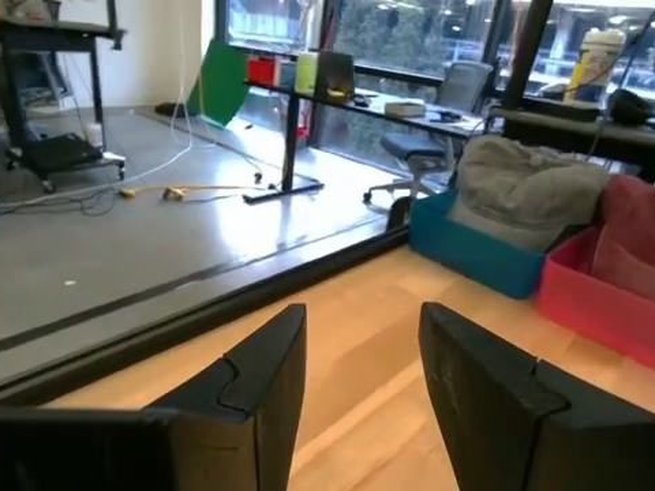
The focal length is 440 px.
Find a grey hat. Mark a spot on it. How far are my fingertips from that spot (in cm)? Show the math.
Where the fingertips would meet: at (354, 326), depth ≈ 11.0 cm
Grey hat: at (528, 172), depth ≈ 60.1 cm
Forward = object depth - fingertip depth = 60.1 - 11.0 = 49.1 cm
Right of the fingertips ≈ 28.4 cm
Down from the fingertips ≈ -12.4 cm
Distance = √(forward² + right² + down²) = √(49.1² + 28.4² + (-12.4)²) = 58.1 cm
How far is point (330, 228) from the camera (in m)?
2.814
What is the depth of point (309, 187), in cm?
339.5
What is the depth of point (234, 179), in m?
3.416
